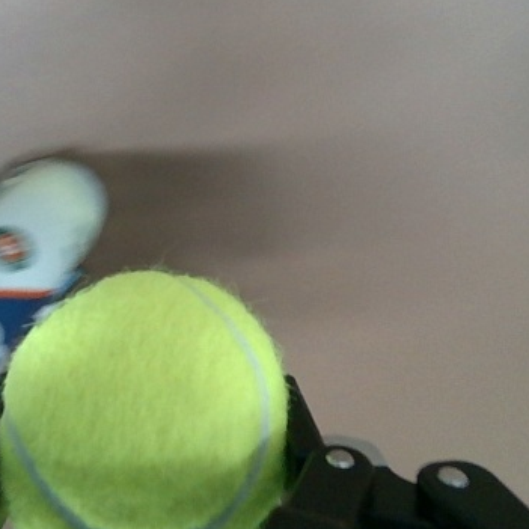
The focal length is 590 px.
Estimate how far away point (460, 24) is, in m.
0.315
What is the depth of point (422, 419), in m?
0.431
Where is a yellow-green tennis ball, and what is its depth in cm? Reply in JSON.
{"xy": [143, 425], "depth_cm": 10.7}
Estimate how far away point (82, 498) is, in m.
0.104
